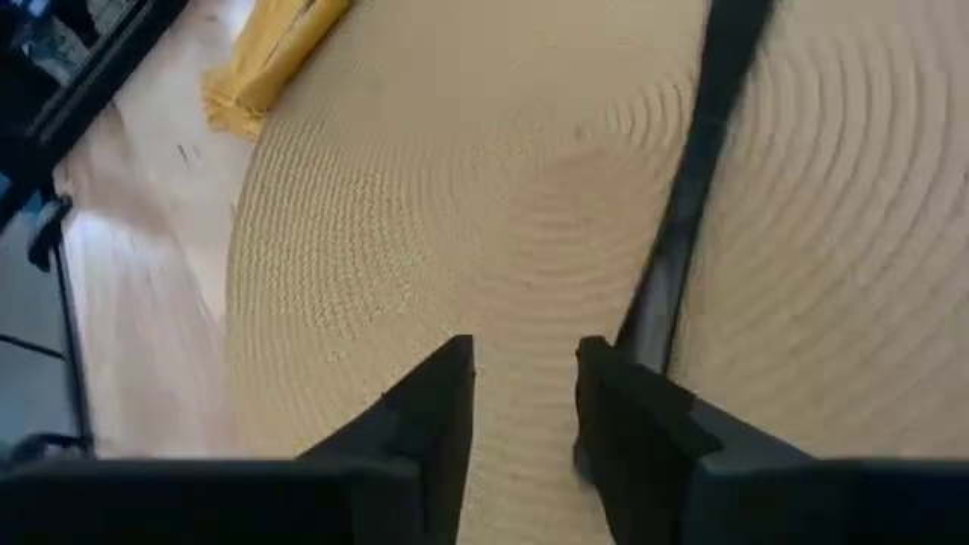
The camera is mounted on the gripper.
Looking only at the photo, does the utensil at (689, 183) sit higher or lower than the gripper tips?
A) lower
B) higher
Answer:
B)
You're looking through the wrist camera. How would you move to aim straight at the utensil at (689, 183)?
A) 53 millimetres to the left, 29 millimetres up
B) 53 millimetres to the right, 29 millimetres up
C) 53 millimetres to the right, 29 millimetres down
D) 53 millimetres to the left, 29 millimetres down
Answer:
B)
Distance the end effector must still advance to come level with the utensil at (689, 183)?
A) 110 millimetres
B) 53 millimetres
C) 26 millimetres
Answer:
B)
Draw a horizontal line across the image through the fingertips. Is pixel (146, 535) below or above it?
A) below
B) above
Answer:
A)
